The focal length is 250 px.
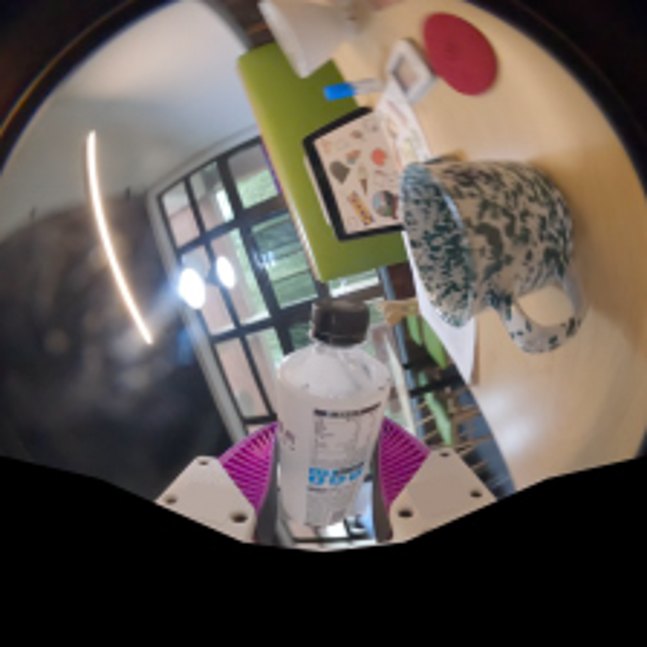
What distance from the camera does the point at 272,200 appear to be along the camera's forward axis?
2588mm

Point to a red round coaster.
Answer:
[460,50]

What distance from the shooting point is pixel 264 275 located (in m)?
2.84

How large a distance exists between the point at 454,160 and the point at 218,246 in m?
3.03

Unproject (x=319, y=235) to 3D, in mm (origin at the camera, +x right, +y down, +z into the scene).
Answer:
(-25, -363, 1015)

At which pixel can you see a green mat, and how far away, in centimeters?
(298, 116), 76.9 centimeters

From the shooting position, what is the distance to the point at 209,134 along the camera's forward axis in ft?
5.78

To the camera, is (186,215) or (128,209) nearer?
(128,209)

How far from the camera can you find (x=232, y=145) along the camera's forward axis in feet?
7.13

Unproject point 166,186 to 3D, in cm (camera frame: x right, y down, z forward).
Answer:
(-193.0, -164.8, 225.6)

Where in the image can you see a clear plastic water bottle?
(333, 420)

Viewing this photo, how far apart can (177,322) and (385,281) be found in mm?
2506

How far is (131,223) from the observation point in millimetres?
2116

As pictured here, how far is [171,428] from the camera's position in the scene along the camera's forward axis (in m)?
2.20

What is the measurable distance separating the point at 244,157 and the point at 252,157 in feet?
0.37

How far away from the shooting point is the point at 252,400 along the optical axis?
127.05 inches

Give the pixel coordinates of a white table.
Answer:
(550,116)

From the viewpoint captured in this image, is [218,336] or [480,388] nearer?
[480,388]

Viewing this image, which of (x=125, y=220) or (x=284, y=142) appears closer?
(x=284, y=142)

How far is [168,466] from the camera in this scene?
1.95 meters

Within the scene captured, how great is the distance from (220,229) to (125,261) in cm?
122.5
